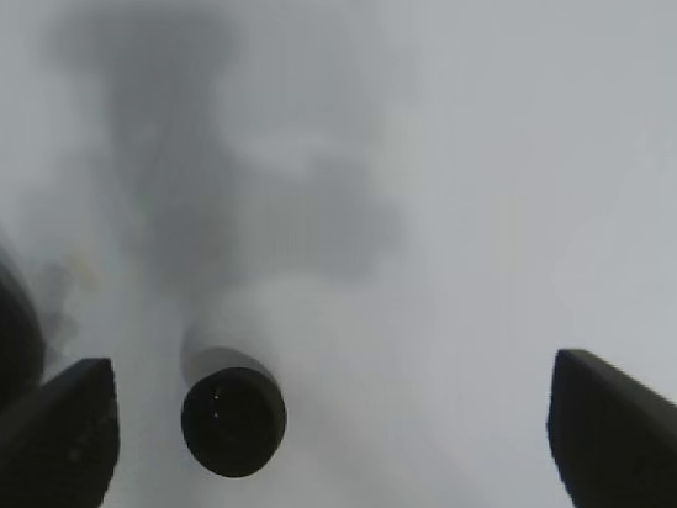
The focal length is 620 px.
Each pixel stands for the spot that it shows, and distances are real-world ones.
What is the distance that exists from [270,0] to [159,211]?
0.407ft

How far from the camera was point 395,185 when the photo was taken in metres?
0.313

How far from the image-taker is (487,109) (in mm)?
305

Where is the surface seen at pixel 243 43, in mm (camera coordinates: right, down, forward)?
(-49, -110, 317)

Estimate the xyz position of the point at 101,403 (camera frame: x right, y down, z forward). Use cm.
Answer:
(-4.3, 2.7, 11.2)

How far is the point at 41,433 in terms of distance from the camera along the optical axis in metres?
0.091

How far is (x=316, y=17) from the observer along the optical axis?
1.035 ft

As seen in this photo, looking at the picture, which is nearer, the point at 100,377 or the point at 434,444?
the point at 100,377

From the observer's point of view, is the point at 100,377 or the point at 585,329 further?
the point at 585,329

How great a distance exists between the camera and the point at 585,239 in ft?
0.973

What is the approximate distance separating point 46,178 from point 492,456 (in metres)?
0.271

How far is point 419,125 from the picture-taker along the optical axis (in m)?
0.311

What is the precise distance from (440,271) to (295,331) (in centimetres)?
8.0

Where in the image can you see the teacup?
(233, 419)

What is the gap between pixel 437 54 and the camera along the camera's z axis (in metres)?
0.310

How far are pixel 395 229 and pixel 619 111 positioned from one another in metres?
0.118

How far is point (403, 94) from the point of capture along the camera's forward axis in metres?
0.312
